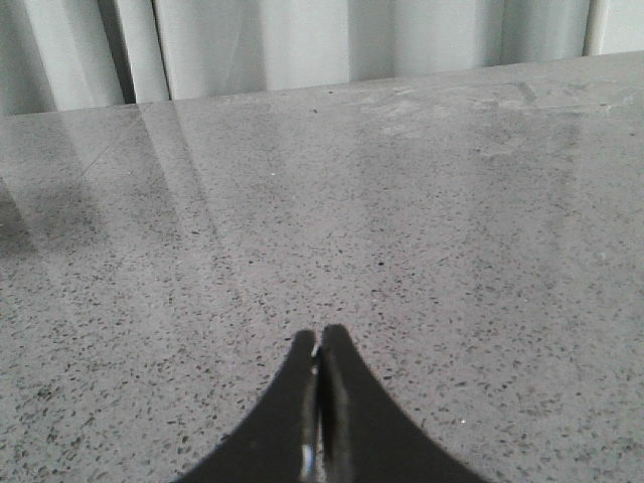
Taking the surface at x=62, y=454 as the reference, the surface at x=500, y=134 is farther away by 9.4 inches.
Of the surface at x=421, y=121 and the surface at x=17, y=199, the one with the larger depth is the surface at x=421, y=121.
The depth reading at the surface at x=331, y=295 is 9.8 inches.
